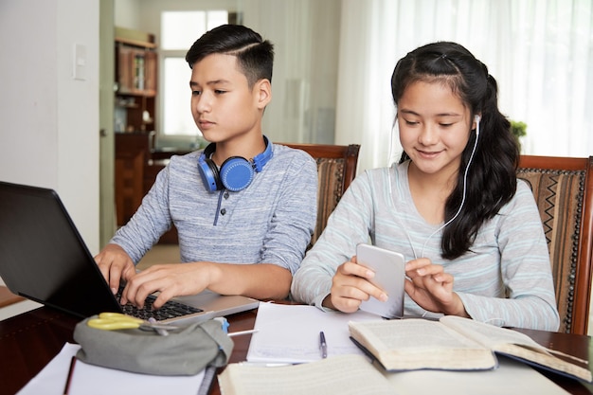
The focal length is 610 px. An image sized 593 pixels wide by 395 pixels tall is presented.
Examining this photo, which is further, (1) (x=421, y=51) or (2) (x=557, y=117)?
(2) (x=557, y=117)

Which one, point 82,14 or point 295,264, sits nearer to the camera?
point 295,264

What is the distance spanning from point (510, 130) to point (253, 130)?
572 millimetres

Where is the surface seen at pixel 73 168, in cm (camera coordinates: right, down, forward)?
(-84, -11, 228)

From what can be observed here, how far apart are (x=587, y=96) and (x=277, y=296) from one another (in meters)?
2.95

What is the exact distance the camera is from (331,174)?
5.03 feet

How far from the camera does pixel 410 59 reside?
3.99ft

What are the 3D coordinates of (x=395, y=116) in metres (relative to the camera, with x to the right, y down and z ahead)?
(0.21, -0.17, 1.27)

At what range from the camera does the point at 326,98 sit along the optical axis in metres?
4.02

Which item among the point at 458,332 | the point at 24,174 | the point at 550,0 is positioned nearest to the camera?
the point at 458,332

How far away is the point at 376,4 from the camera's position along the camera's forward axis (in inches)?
149

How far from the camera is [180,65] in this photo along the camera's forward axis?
7.91 meters

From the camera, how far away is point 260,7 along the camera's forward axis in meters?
4.02

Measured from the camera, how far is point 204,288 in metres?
0.98

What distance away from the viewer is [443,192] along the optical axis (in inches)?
50.4

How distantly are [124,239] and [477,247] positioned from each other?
2.52 ft

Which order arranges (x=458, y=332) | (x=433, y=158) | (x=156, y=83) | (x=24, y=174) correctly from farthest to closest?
(x=156, y=83) → (x=24, y=174) → (x=433, y=158) → (x=458, y=332)

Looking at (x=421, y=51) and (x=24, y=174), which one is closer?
(x=421, y=51)

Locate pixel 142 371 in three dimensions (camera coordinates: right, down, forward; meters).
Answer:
(-0.17, 0.19, 0.67)

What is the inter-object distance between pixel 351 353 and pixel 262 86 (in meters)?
0.85

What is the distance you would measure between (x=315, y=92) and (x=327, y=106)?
12 centimetres

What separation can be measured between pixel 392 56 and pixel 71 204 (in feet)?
7.44

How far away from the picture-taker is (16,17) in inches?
86.3
